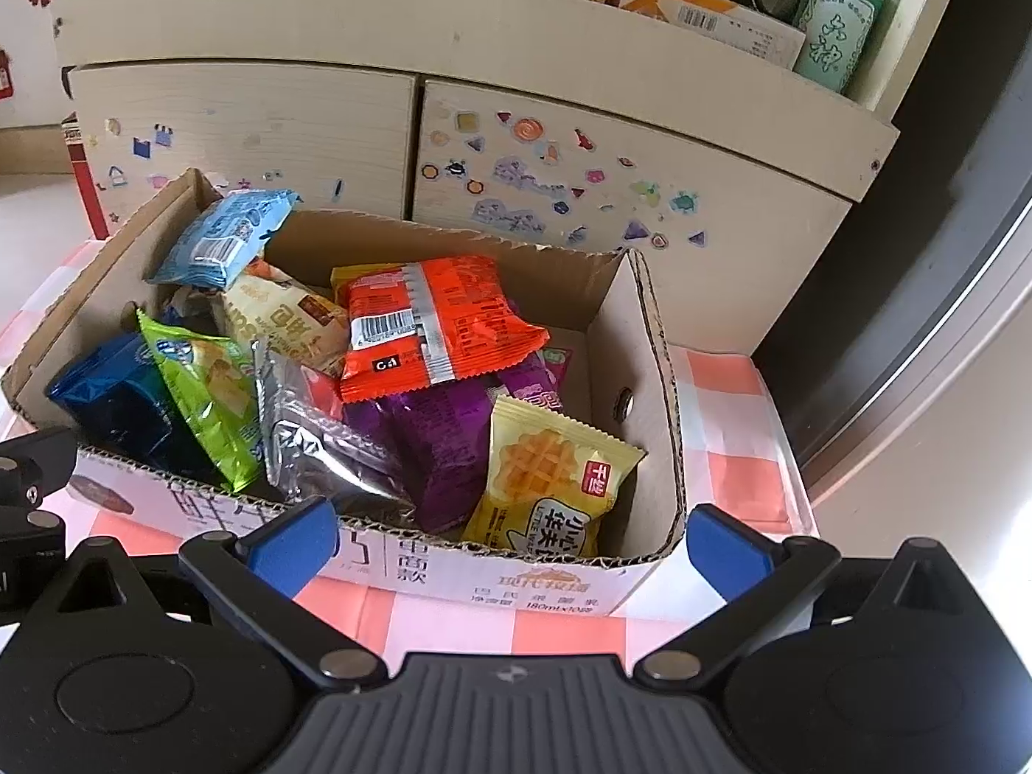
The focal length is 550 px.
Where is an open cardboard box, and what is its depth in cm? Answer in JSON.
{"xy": [659, 391], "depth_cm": 24.3}
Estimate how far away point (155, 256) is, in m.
0.265
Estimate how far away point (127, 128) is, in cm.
28.0
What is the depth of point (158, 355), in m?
0.184
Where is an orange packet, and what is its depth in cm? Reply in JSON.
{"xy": [432, 324], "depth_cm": 24.6}
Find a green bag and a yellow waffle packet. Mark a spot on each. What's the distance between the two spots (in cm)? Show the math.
Green bag: pixel (203, 391), depth ≈ 18.8 cm
Yellow waffle packet: pixel (548, 486), depth ≈ 22.9 cm
Offset in the image plane ≈ 14.1 cm
Depth offset = 22.9 - 18.8 = 4.1 cm
Total distance = √(offset in the image plane² + depth offset²) = √(14.1² + 4.1²) = 14.7 cm
